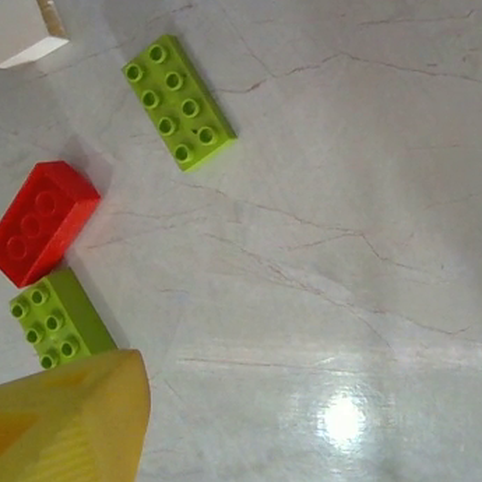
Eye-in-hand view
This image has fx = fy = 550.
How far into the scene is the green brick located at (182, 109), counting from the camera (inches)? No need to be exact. 11in
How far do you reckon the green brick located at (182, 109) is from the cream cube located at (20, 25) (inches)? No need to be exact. 4in
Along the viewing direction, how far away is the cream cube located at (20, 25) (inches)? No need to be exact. 11in
